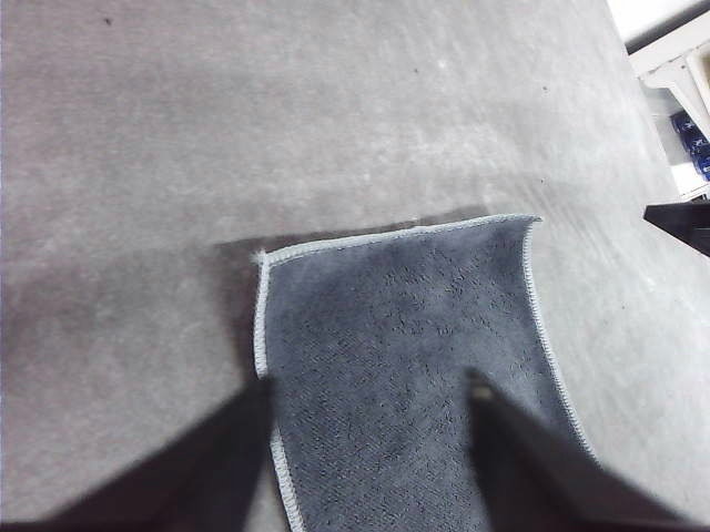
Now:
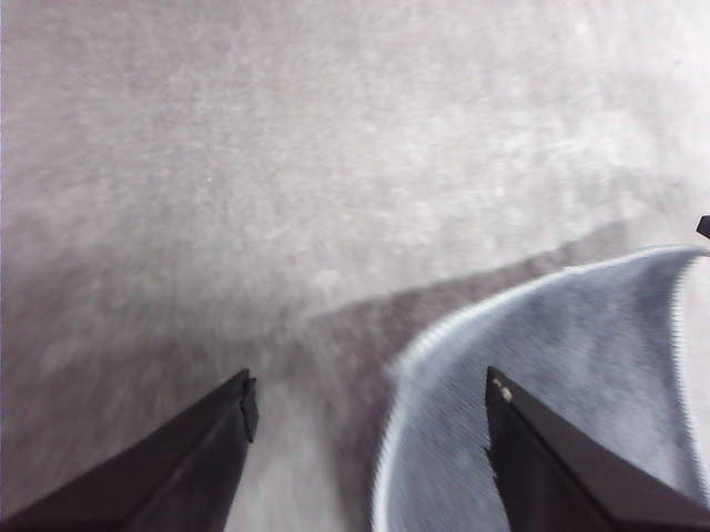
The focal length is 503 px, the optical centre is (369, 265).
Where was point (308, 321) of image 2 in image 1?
[213, 246]
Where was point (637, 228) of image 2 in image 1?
[497, 210]
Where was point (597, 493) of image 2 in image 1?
on the gripper
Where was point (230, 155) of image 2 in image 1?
[156, 143]
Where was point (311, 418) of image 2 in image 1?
[214, 304]
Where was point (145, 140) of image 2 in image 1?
[102, 132]
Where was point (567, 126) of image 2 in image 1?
[428, 135]
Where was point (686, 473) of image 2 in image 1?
[550, 396]
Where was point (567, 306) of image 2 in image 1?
[428, 259]
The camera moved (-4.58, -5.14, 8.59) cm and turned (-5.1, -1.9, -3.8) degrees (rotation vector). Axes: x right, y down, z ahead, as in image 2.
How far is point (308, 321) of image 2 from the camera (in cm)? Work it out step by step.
In image 1: (213, 246)
Lens distortion: small
With the camera's turn undone = (213, 246) rotated by (5.1, 1.9, 3.8) degrees = (233, 192)
Parallax in y = 192 - 321 = -129 px
Pixels from centre = 192 - 265 = -73 px
Depth = (focal length * move down - pixels from centre * move ahead) / parallax = (503 * (-5.14) - (-73) * 8.59) / (-129) = (-2585.42 - (-627.07)) / (-129) = -1958.35 / (-129) = 15.2 cm
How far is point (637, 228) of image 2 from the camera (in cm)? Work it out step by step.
In image 1: (497, 210)
Lens distortion: small
With the camera's turn undone = (497, 210) rotated by (5.1, 1.9, 3.8) degrees = (522, 173)
Parallax in x = 522 - 637 = -115 px
Pixels from centre = 522 - 369 = 153 px
Depth = (focal length * move right - pixels from centre * move ahead) / parallax = (503 * (-4.58) - 153 * 8.59) / (-115) = (-2303.74 - 1314.27) / (-115) = -3618.01 / (-115) = 31.5 cm
